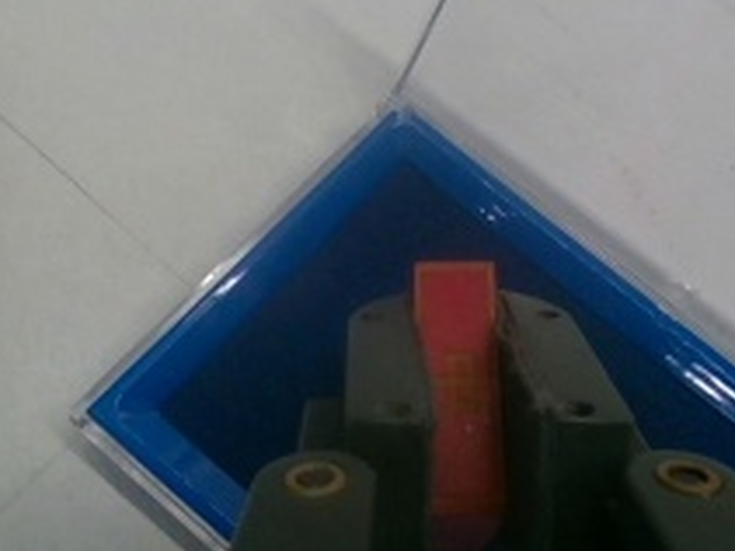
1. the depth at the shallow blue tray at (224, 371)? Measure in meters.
The depth is 0.129 m.
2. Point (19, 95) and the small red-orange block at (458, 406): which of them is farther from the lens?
Farther: point (19, 95)
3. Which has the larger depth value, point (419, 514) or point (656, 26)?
Looks like point (656, 26).
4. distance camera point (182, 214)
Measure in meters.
I'd say 0.156 m.
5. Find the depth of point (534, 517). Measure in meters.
0.076 m or so.
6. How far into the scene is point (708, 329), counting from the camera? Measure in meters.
Approximately 0.160 m.
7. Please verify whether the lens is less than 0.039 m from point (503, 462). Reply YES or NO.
NO
